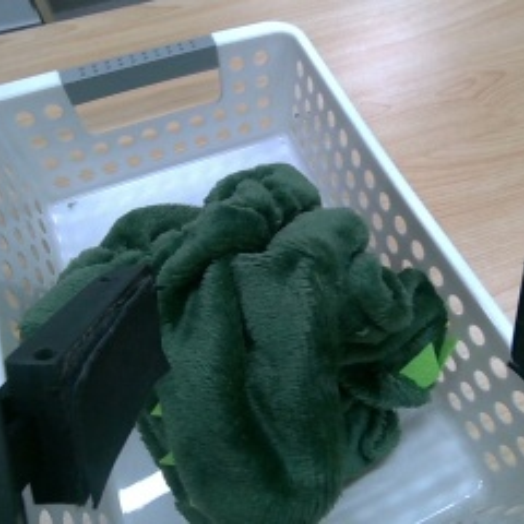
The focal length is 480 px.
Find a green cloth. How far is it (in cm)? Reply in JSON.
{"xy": [306, 330], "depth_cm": 13.4}
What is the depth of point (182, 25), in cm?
37.5
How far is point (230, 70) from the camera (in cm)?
25.9
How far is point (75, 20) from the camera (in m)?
0.373
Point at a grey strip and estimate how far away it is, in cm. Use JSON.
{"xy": [110, 77], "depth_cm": 23.7}
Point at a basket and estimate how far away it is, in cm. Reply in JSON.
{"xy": [490, 463], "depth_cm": 20.1}
